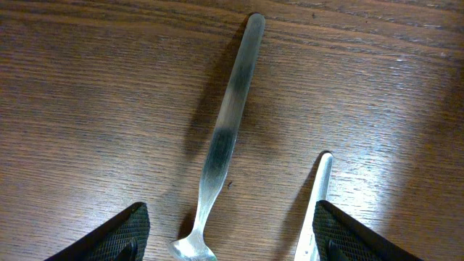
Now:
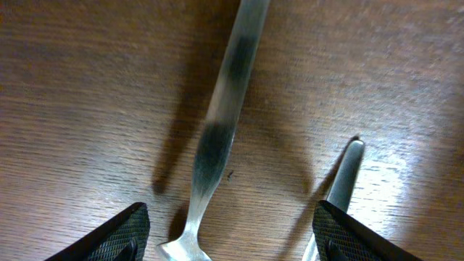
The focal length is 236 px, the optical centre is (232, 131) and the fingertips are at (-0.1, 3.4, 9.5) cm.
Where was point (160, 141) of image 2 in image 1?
[174, 157]
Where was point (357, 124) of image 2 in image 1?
[330, 143]
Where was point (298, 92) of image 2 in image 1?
[282, 119]
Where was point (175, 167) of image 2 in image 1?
[185, 178]
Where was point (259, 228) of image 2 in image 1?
[255, 229]
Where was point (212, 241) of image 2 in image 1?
[215, 241]
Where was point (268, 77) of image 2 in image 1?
[258, 107]
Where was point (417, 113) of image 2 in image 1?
[376, 134]
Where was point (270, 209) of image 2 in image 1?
[263, 213]
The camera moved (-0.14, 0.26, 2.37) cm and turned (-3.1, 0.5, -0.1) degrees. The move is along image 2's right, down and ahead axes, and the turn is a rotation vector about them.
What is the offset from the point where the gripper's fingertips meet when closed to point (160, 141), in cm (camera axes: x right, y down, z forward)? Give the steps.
In image 1: (174, 157)
Lens distortion: small
Without the rotation = (174, 157) rotated by (3.1, -0.5, 0.1) degrees = (172, 144)
Shift in x = 172 − 160 = 12 px
Pixels from centre = 172 − 232 = -60 px
Depth = (focal length × move right − pixels from centre × move ahead) / shift = (236 × (-0.14) − (-60) × 2.37) / 12 = (-33.04 − (-142.2)) / 12 = 109.16 / 12 = 9.1 cm
Right of the camera = (x − centre x) × depth / focal length = (160 − 232) × 9.1 / 236 = -2.8 cm
Down from the camera = (y − centre y) × depth / focal length = (141 − 131) × 9.1 / 236 = 0.4 cm
From the fingertips = (right, down, depth) − fingertips = (-2.8, 0.4, 9.1) − (-0.1, 3.4, 9.5) = (-2.7, -3.0, -0.4) cm
Between the fingers? no
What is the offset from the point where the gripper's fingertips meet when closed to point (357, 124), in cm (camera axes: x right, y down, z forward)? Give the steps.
In image 1: (330, 143)
Lens distortion: small
Without the rotation = (330, 143) rotated by (3.1, -0.5, 0.1) degrees = (327, 130)
Shift in x = 327 − 357 = -30 px
Pixels from centre = 327 − 232 = 95 px
Depth = (focal length × move right − pixels from centre × move ahead) / shift = (236 × (-0.14) − 95 × 2.37) / (-30) = (-33.04 − 225.15) / (-30) = -258.19 / (-30) = 8.6 cm
Right of the camera = (x − centre x) × depth / focal length = (357 − 232) × 8.6 / 236 = 4.6 cm
Down from the camera = (y − centre y) × depth / focal length = (124 − 131) × 8.6 / 236 = -0.3 cm
From the fingertips = (right, down, depth) − fingertips = (4.6, -0.3, 8.6) − (-0.1, 3.4, 9.5) = (4.7, -3.7, -0.9) cm
Between the fingers? no
